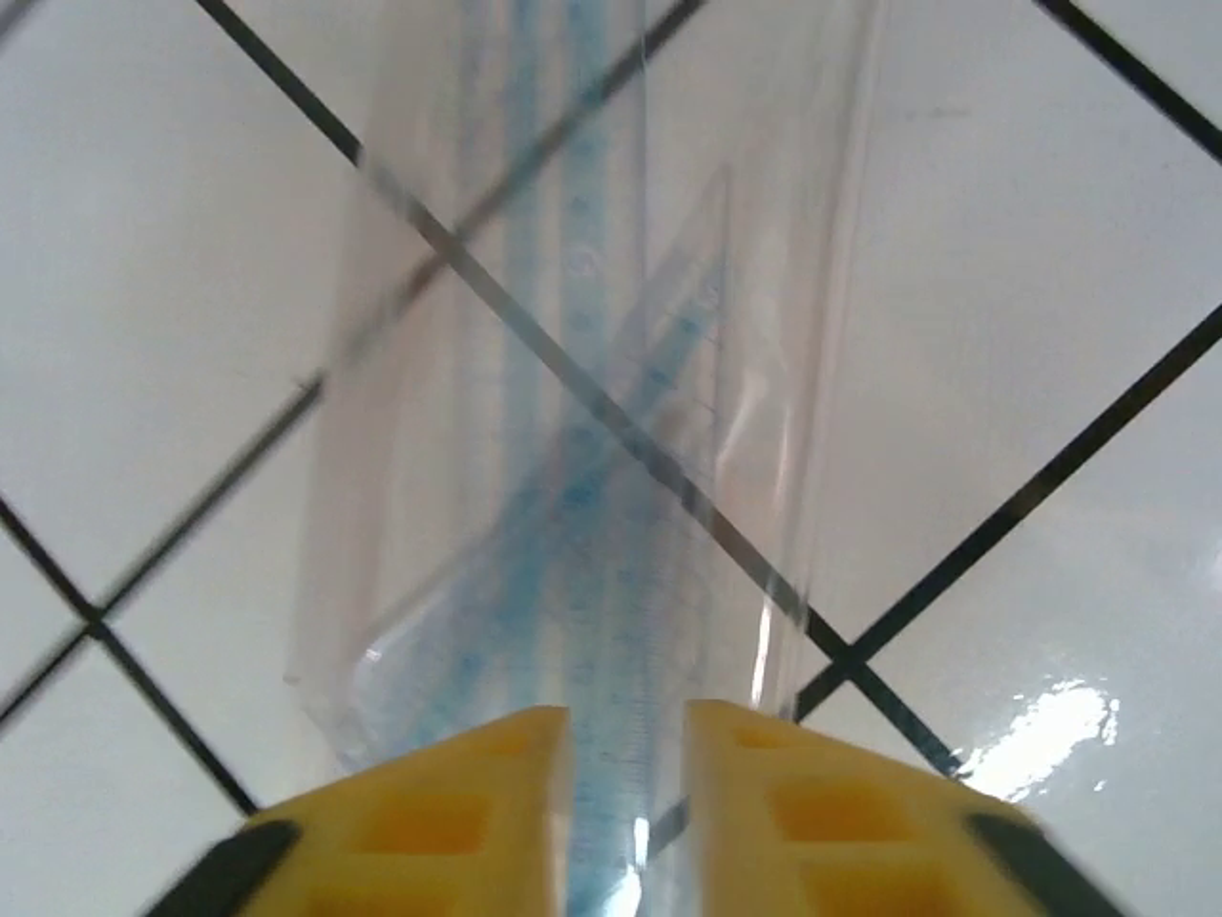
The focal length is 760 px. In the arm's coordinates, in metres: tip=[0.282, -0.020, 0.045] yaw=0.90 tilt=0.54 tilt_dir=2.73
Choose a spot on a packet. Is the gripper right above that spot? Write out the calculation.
Packet: pixel (573, 440)
Spot straight below the gripper: (658, 679)
Error right in the picture ≈ -0.014 m
Error up in the picture ≈ 0.041 m
Picture right, in the arm's axes = (cos(yaw), sin(yaw)) = (cos(0.90), sin(0.90)) = (0.622, 0.783)
Picture up, in the arm's axes = (-sin(yaw), cos(yaw)) = (-0.783, 0.622)
Move = error right · picture right + error up · picture up = -0.014 · (0.622, 0.783) + 0.041 · (-0.783, 0.622) = (-0.041, 0.015) m
New position = tip + move = (0.282, -0.020) + (-0.041, 0.015) = (0.241, -0.005) m
Distance to move = √((-0.041)² + 0.015²) = 0.044 m
Lined up (within 0.02 m)? 0.044 ≥ 0.02, so no
